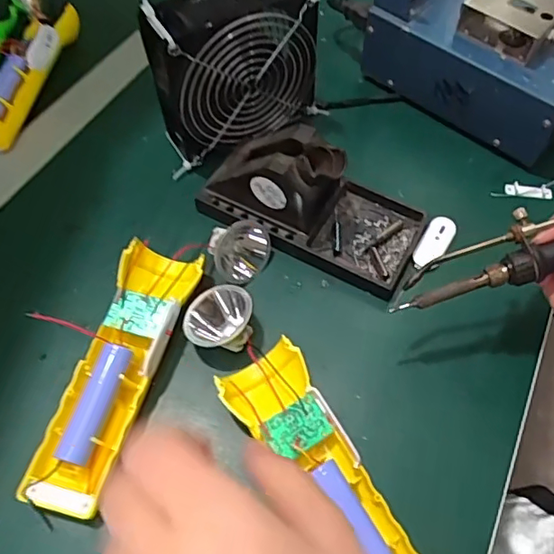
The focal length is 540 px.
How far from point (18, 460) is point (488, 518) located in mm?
280

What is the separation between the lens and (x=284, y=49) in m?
0.386

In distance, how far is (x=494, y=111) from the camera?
1.356 feet

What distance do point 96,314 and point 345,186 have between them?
0.200m

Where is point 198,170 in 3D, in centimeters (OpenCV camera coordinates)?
(-6.2, -8.6, 43.8)

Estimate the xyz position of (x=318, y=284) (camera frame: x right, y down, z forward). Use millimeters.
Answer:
(29, 5, 384)

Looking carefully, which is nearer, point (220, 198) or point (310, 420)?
point (310, 420)

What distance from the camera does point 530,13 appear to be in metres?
0.386

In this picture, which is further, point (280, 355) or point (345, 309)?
point (345, 309)

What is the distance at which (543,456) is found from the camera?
1.035 m

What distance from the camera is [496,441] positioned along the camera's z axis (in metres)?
0.339

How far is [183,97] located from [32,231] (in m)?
0.150

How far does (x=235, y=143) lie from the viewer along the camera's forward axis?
0.436 meters

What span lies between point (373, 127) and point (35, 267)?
0.948 ft

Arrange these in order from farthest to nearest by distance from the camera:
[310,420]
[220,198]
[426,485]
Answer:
[220,198], [426,485], [310,420]

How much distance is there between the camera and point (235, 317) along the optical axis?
36.1 centimetres

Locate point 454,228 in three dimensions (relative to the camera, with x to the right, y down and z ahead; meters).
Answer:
(0.134, -0.036, 0.399)

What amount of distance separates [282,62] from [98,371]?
0.817 ft

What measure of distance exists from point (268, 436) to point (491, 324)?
0.562 ft

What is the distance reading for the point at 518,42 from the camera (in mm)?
405

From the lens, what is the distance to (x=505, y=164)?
437mm

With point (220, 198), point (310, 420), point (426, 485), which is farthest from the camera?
point (220, 198)

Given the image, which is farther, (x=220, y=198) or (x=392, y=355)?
(x=220, y=198)
